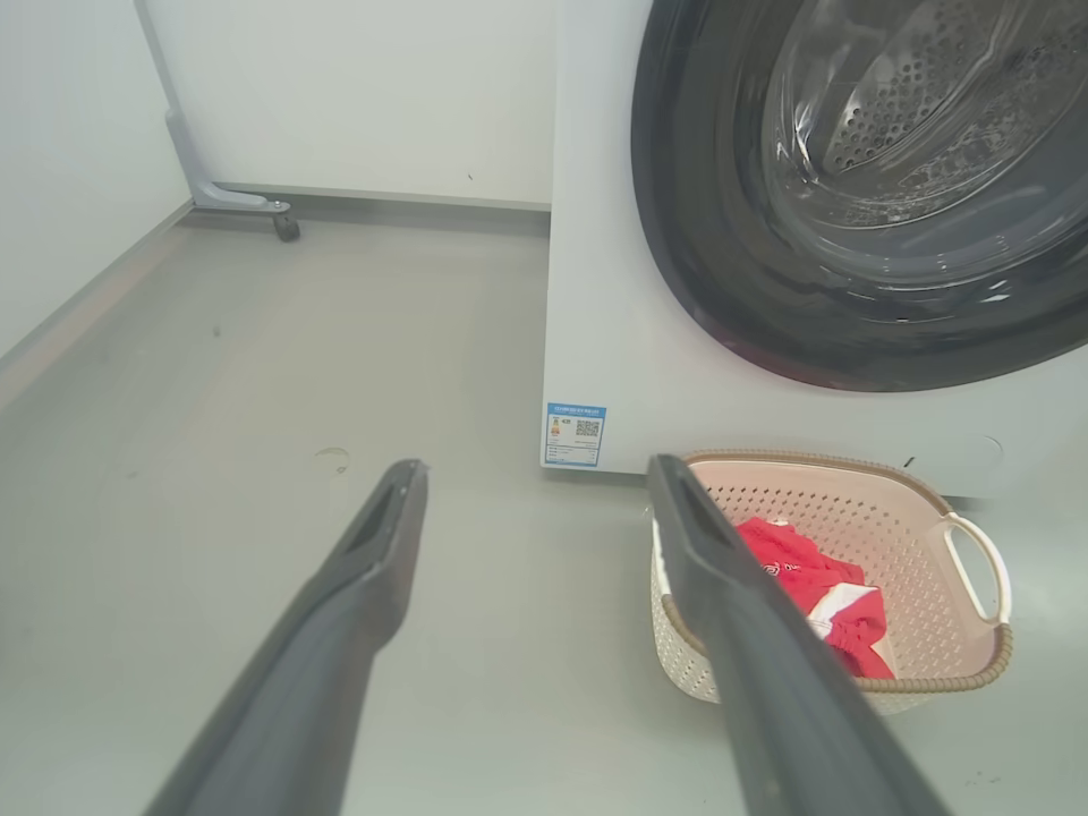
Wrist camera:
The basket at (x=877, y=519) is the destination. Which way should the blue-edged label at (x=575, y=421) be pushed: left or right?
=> right
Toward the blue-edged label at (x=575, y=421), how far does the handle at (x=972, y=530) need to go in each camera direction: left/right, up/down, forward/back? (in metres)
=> 0.361 metres to the left, then 0.105 metres up, then 0.147 metres forward
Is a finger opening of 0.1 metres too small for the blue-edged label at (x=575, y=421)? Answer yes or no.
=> no
